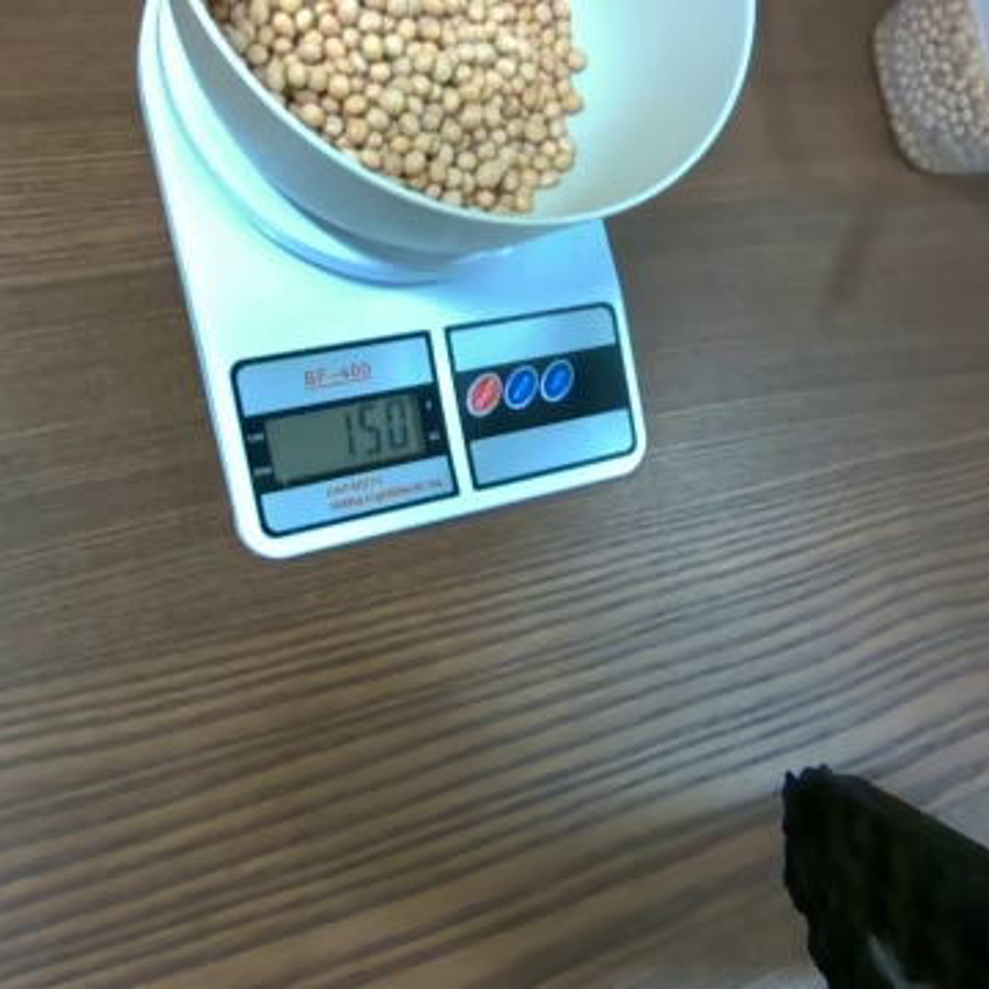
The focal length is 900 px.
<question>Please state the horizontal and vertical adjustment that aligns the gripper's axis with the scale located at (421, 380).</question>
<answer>right 8 millimeters / down 23 millimeters</answer>
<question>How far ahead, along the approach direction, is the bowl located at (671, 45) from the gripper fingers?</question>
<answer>approximately 234 millimeters</answer>
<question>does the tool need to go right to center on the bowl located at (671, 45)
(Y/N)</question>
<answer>Y</answer>
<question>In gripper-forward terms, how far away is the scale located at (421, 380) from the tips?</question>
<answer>approximately 209 millimeters</answer>
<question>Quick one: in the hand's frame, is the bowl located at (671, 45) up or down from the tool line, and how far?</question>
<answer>up 77 millimeters</answer>
